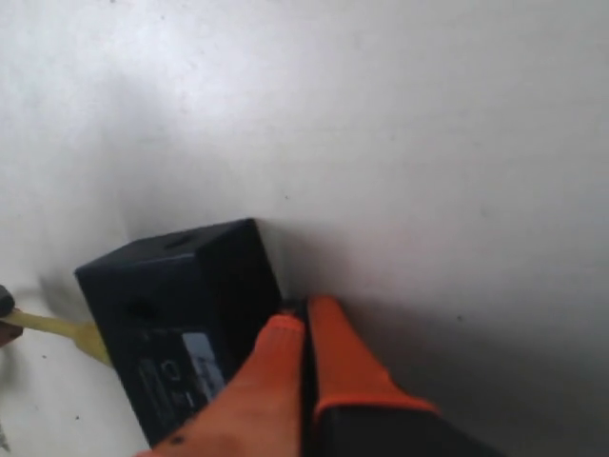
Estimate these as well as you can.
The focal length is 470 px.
Operator: i need the depth for the spot at pixel (220, 217)
Robot: 127 millimetres.
Operator: Tell me how far it is between the spot at pixel (129, 78) and the spot at pixel (559, 145).
Robot: 105 millimetres.
Operator: How far away from the viewer does the spot at pixel (358, 367) sit?
Robot: 82 millimetres.
Operator: Nearer to camera: the spot at pixel (578, 383), or the spot at pixel (129, 78)?
Robot: The spot at pixel (578, 383).
